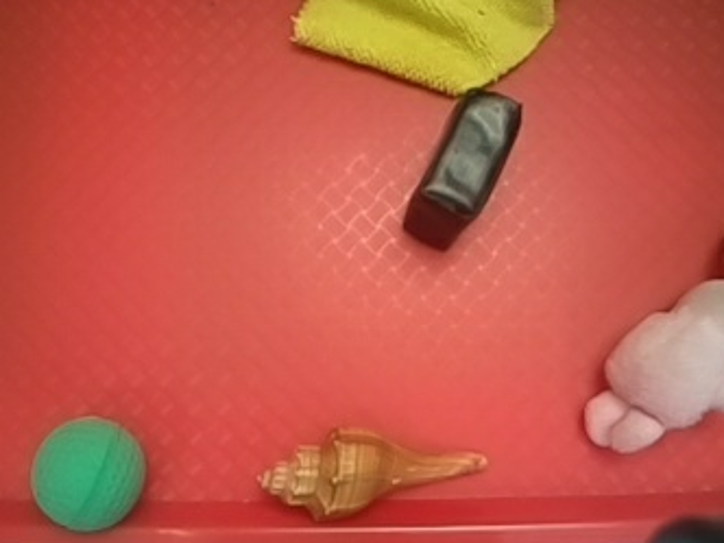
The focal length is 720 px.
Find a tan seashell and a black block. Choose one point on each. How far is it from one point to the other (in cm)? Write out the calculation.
Tan seashell: at (363, 472), depth ~ 25.6 cm
Black block: at (467, 169), depth ~ 25.3 cm
Difference across the image ~ 11.3 cm
Depth difference = 25.6 - 25.3 = 0.3 cm
Total distance = sqrt(difference across the image**2 + depth difference**2) = sqrt(11.3**2 + 0.3**2) = 11.3 cm
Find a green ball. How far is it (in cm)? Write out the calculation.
Position in the image: (92, 472)
Edges: (74, 531), (102, 419)
Apparent span = sqrt((102 - 74)**2 + (531 - 419)**2) = 115 px
Physical span ~ 4.0 cm
Distance from the camera = focal length * physical span / apparent span = 720 * 4.0 / 115 = 25.0 cm
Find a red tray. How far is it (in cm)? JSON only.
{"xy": [145, 238], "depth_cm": 28.8}
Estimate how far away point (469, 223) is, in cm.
26.5
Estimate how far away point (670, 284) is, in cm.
29.3
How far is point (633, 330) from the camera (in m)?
0.269
